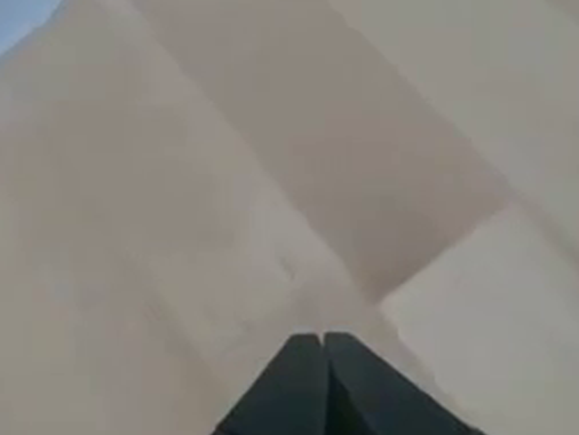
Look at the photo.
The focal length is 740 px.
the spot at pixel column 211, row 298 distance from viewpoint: 20.6 centimeters
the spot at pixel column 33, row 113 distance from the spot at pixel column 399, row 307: 13.3 centimeters
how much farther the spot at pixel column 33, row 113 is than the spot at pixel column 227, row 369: 4.2 centimeters
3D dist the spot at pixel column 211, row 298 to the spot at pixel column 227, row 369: 2.0 centimeters
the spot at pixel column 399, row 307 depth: 19.5 centimeters
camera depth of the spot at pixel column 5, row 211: 23.0 centimeters
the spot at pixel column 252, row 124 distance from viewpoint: 22.2 centimeters
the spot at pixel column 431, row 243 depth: 19.9 centimeters
